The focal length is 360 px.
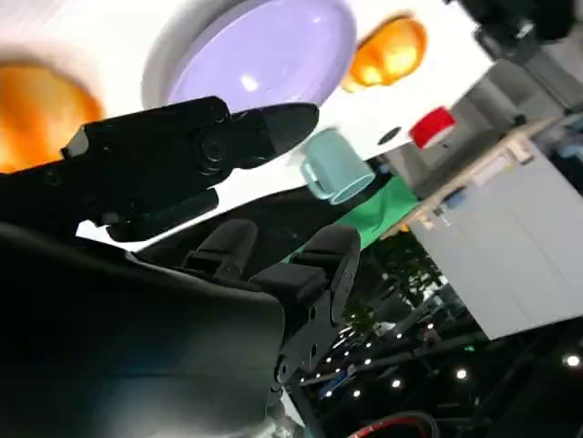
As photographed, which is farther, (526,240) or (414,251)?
(414,251)

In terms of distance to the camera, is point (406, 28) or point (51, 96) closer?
point (51, 96)

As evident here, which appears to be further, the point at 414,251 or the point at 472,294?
the point at 414,251

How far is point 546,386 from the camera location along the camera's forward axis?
114.80 inches

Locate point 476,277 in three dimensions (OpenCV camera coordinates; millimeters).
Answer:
(1373, 415, 2633)

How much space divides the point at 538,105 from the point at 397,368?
3740mm

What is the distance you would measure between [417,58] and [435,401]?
5.013 metres

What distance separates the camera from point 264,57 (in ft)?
1.045

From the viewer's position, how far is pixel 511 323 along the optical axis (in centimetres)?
260.3

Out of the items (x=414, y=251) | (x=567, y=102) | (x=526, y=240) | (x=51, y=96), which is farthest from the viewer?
(x=414, y=251)

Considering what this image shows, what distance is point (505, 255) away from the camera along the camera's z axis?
2.401 metres

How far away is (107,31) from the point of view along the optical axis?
217 mm

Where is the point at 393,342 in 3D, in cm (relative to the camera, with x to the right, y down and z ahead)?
(133.8, 158.0, 465.9)

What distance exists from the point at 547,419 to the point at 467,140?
2424 mm

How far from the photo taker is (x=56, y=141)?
8.77 inches

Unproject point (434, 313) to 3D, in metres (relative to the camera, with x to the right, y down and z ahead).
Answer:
(1.784, 1.140, 4.430)

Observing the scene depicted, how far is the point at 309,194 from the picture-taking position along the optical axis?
109.6 centimetres

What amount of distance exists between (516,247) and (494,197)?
0.372 meters

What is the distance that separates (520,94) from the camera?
191.7 centimetres

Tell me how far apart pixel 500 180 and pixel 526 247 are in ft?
1.592

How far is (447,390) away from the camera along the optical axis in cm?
439.2

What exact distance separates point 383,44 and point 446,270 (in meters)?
2.723

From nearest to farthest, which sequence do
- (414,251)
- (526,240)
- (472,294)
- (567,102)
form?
1. (567,102)
2. (526,240)
3. (472,294)
4. (414,251)
